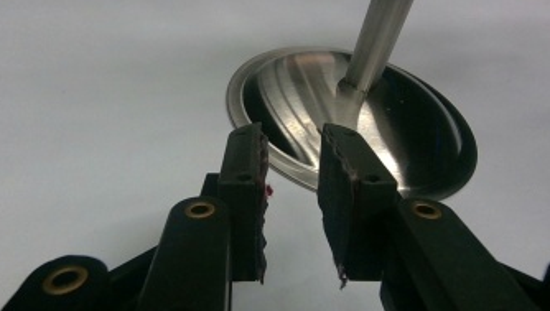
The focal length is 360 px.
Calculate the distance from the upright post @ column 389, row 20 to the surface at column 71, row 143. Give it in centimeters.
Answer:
15.9 centimeters.
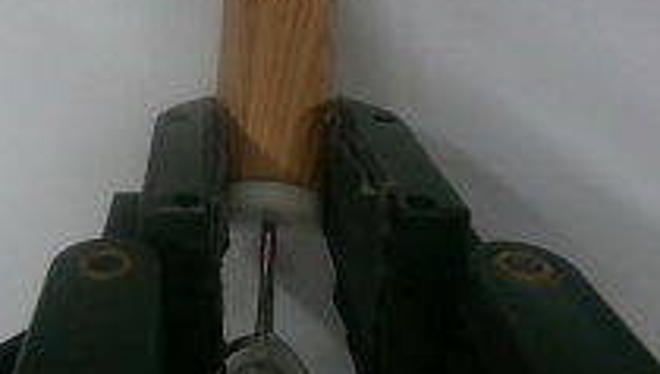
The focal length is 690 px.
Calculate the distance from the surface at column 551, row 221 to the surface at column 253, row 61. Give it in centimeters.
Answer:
6.7 centimeters.
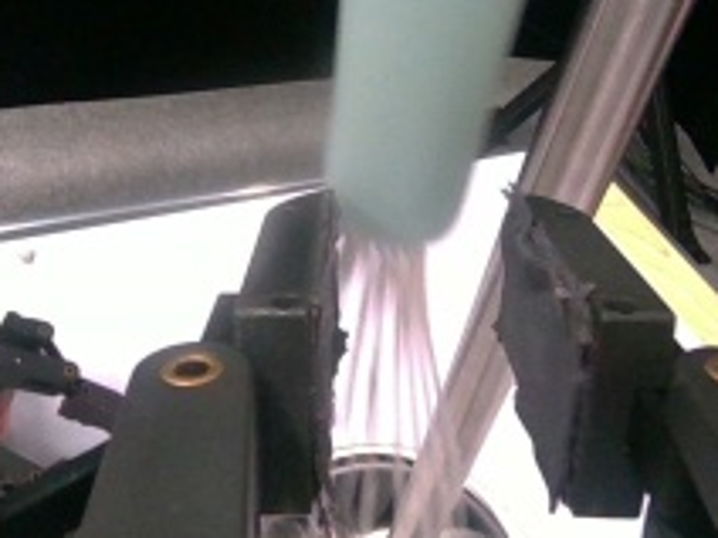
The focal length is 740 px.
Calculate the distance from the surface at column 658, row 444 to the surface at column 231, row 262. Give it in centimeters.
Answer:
40.4 centimeters.
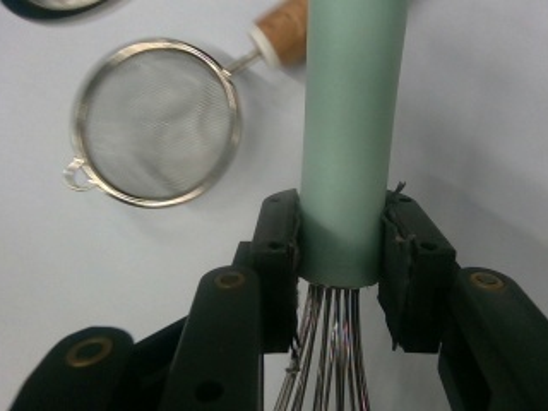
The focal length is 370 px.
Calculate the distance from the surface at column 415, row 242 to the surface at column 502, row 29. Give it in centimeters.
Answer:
12.3 centimeters.
